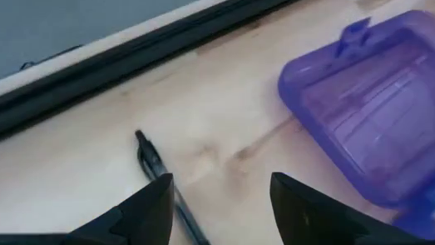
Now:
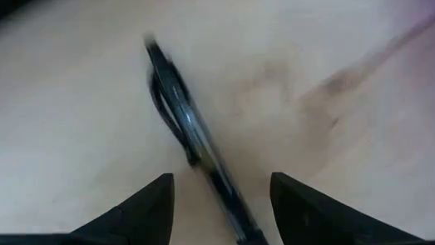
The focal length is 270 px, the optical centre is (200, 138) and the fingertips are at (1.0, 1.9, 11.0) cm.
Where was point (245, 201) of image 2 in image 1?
[197, 223]
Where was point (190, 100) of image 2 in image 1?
[162, 163]
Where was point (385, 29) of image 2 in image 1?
[263, 126]
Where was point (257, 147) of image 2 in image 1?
[201, 190]
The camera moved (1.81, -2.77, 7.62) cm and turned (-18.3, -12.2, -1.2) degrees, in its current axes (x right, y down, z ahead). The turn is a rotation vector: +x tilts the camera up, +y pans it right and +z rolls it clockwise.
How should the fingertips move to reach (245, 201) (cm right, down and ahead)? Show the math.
Match in image 1: (197, 223)
Lens distortion: small
Corrected for the turn = (197, 223) rotated by (18.3, 12.2, 1.2) degrees = (254, 135)
Parallax in y = 135 - 201 = -66 px
Pixels from centre = 135 - 138 = -3 px
Depth = (focal length · move down - pixels from centre · move ahead) / parallax = (270 · (-2.77) - (-3) · 7.62) / (-66) = (-747.9 - (-22.86)) / (-66) = -725.04 / (-66) = 11.0 cm
Right of the camera = (x - centre x) · depth / focal length = (245 - 200) · 11.0 / 270 = 1.8 cm
Down from the camera = (y - centre y) · depth / focal length = (201 - 138) · 11.0 / 270 = 2.6 cm
Offset = (right, down, depth) - fingertips = (1.8, 2.6, 11.0) - (1.0, 1.9, 11.0) = (0.8, 0.7, 0.0) cm
Would the fingertips close on that exact spot? yes
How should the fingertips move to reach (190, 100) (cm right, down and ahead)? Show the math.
Match in image 1: (162, 163)
Lens distortion: small
Corrected for the turn = (162, 163) rotated by (18.3, 12.2, 1.2) degrees = (220, 75)
Parallax in x = 220 - 190 = 30 px
Pixels from centre = 220 - 200 = 20 px
Depth = (focal length · move right - pixels from centre · move ahead) / parallax = (270 · 1.81 - 20 · 7.62) / 30 = (488.7 - 152.4) / 30 = 336.3 / 30 = 11.2 cm
Right of the camera = (x - centre x) · depth / focal length = (190 - 200) · 11.2 / 270 = -0.4 cm
Down from the camera = (y - centre y) · depth / focal length = (100 - 138) · 11.2 / 270 = -1.6 cm
Offset = (right, down, depth) - fingertips = (-0.4, -1.6, 11.2) - (1.0, 1.9, 11.0) = (-1.4, -3.5, 0.2) cm
Would the fingertips close on that exact spot? no
